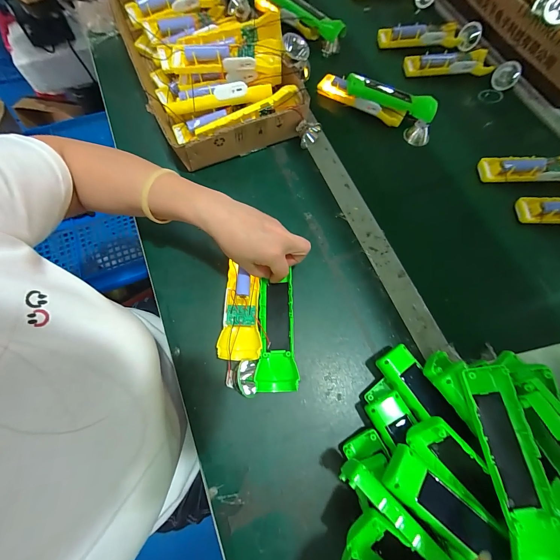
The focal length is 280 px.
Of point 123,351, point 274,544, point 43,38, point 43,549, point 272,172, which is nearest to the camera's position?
point 43,549

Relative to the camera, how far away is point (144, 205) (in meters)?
0.310

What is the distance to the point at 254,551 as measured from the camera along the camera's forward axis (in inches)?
11.26

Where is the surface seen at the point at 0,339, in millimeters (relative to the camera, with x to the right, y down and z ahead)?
(-178, 38, 177)

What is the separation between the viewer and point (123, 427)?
0.218 metres

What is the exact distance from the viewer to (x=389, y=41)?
0.560 metres

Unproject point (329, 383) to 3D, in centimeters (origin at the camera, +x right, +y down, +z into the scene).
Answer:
(6.1, 12.9, 34.7)

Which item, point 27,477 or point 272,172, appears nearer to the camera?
point 27,477

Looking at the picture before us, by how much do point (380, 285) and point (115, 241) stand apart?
0.580 m

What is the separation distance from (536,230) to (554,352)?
0.732 ft

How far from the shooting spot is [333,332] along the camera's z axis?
0.370 meters

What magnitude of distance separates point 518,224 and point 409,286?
0.771 feet

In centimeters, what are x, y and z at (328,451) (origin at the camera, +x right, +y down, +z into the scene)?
(5.6, 19.8, 32.0)

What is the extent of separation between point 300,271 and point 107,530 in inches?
12.34

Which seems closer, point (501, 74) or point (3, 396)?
point (3, 396)

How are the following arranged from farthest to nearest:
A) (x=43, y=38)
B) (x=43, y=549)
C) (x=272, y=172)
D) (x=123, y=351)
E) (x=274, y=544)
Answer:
(x=43, y=38) → (x=272, y=172) → (x=274, y=544) → (x=123, y=351) → (x=43, y=549)

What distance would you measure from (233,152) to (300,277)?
22.8 cm

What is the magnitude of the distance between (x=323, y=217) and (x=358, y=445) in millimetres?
306

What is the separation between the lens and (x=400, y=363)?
321mm

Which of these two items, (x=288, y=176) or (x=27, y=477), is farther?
(x=288, y=176)

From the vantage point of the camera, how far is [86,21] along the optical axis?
53.7cm

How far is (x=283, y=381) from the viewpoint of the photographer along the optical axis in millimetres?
338

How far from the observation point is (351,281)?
389 millimetres
